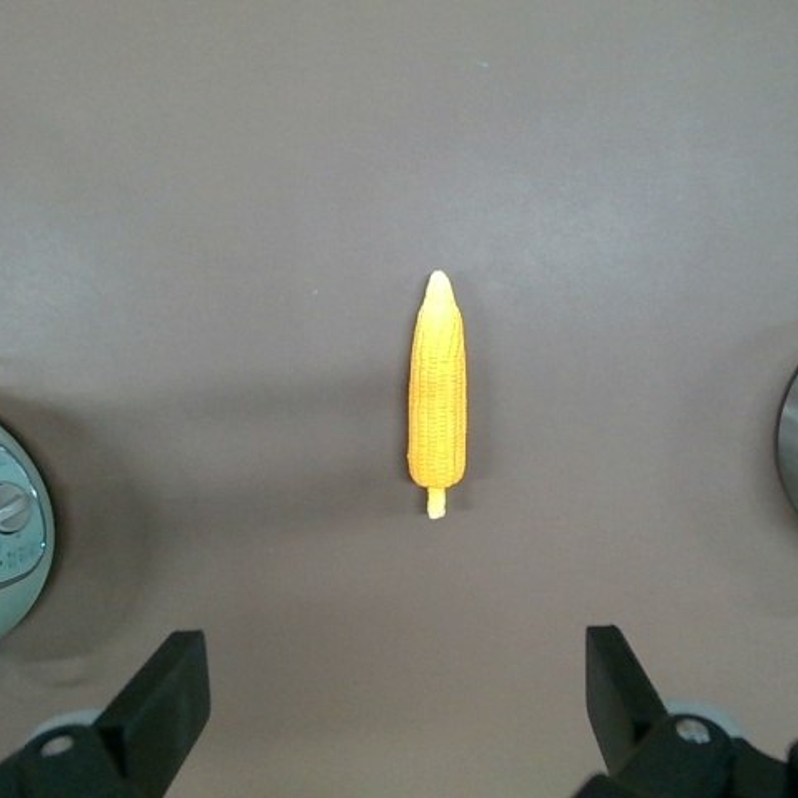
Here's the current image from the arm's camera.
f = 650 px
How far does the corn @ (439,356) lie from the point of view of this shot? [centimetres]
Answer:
51.4 cm
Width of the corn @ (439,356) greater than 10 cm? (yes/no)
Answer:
no
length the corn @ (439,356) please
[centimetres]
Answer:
20.6 cm
